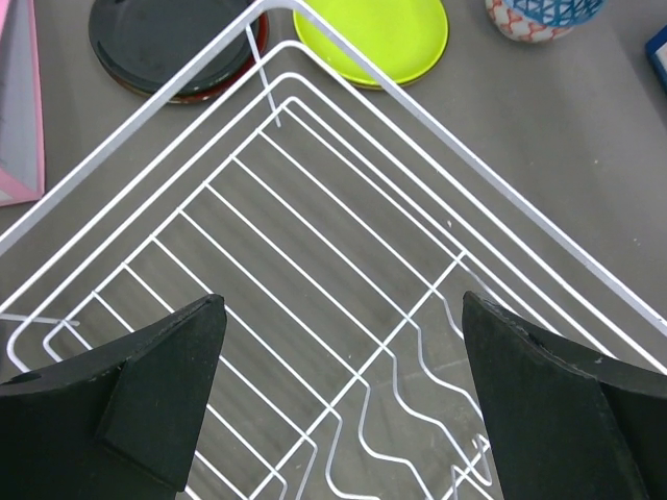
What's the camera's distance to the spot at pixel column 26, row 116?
about 344 mm
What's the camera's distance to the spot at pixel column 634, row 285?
about 371 mm
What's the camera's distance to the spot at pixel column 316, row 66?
about 398 mm
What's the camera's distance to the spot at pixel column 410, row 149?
about 384 mm
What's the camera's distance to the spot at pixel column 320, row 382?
about 328 mm
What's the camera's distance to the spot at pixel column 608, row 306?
about 363 mm
